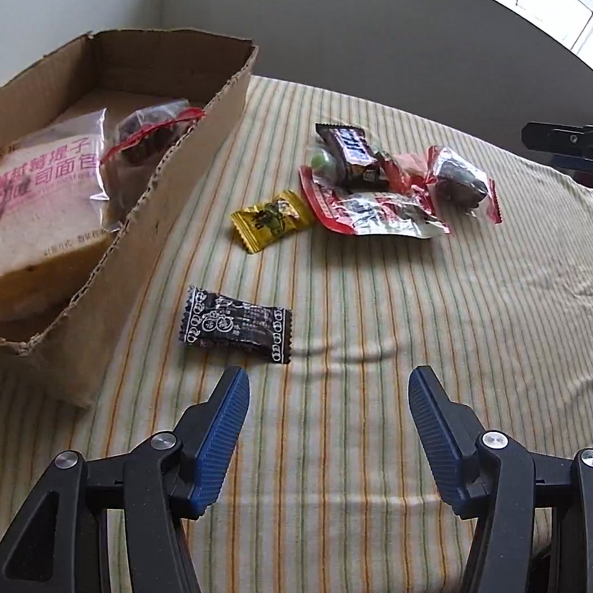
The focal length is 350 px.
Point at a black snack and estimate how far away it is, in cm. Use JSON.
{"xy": [214, 318], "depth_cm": 14.9}
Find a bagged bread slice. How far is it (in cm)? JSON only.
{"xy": [38, 242], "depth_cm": 10.8}
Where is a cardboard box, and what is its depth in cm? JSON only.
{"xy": [123, 71], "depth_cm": 22.5}
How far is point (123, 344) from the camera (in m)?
0.14
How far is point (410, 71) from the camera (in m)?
0.68
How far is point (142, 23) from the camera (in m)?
0.45
